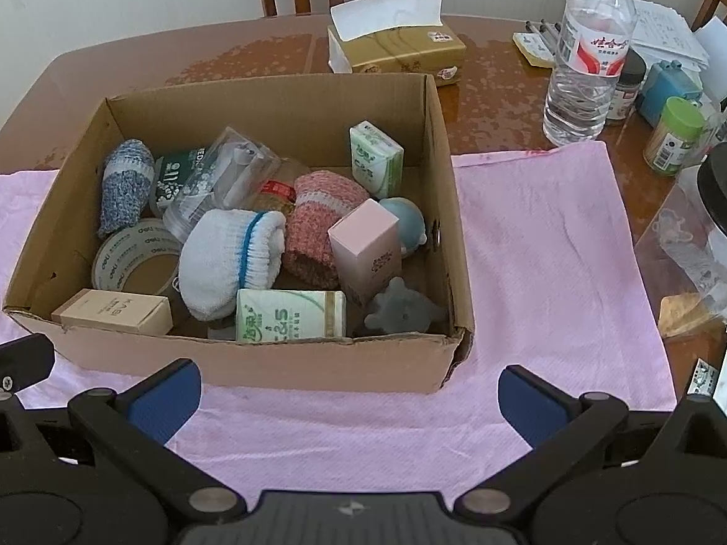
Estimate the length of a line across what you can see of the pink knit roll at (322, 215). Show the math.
True size ≈ 8.6 cm
Edge pixels: (300, 278), (337, 174)
Size in the image = √((337 − 300)² + (278 − 174)²) = 110 px
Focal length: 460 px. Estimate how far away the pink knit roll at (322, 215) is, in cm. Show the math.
Depth = focal length × true size ÷ size in the image = 460 × 8.6 ÷ 110 = 36.0 cm
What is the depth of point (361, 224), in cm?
29.7
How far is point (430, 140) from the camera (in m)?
0.356
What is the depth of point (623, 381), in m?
0.302
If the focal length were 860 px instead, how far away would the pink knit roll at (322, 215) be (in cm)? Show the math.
Depth = focal length × true size ÷ size in the image = 860 × 8.6 ÷ 110 = 67.2 cm
